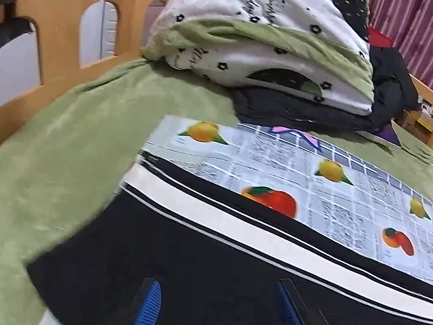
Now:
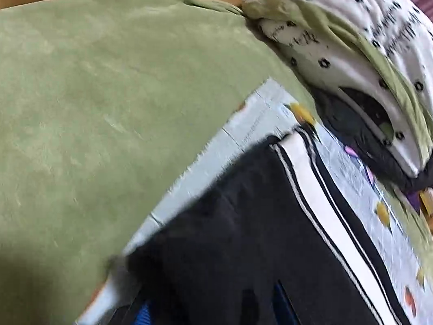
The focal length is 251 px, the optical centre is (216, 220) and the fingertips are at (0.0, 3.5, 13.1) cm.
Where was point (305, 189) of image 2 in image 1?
[164, 202]
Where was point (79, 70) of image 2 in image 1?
[15, 204]
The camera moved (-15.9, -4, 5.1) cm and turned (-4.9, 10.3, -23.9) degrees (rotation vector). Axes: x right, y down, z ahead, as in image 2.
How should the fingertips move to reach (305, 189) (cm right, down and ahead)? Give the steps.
Same point in image 1: (164, 202)
Lens distortion: small
Without the rotation = (164, 202) rotated by (4.9, -10.3, 23.9) degrees = (132, 149)
Disparity in x = 132 - 305 = -173 px
Pixels from centre = 132 - 216 = -84 px
Depth = (focal length * move right - pixels from centre * move ahead) / disparity = (251 * (-15.9) - (-84) * 5.1) / (-173) = (-3990.9 - (-428.4)) / (-173) = -3562.5 / (-173) = 20.6 cm
Right of the camera ~ 7.7 cm
Down from the camera ~ -2.7 cm
Offset = (right, down, depth) - fingertips = (7.7, -2.7, 20.6) - (0.0, 3.5, 13.1) = (7.7, -6.2, 7.5) cm
Between the fingers? no
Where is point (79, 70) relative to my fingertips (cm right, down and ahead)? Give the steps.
Same point in image 1: (15, 204)
Lens distortion: too large to triangulate
Depth by eye ~ 13.8 cm
Right of the camera ~ -10.0 cm
Down from the camera ~ -10.9 cm
Offset = (right, down, depth) - fingertips = (-10.0, -10.9, 13.8) - (0.0, 3.5, 13.1) = (-10.0, -14.4, 0.7) cm
Between the fingers? no
